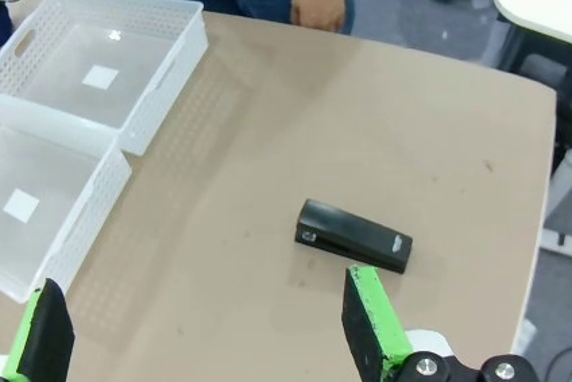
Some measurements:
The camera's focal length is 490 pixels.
Say the depth of the stapler at (355, 235). (Unit: centimetres) Tell me briefly.
=> About 45.3 centimetres.
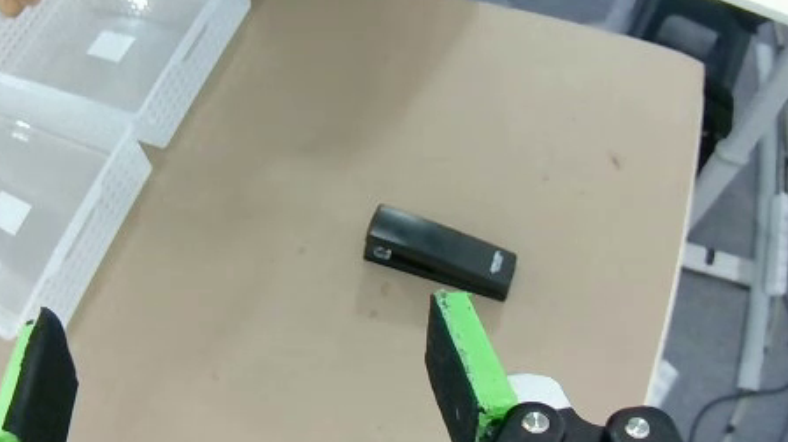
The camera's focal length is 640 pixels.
Say the depth of the tan worktop at (274, 171). (Unit: centimetres) Tell me briefly.
=> About 56.5 centimetres.
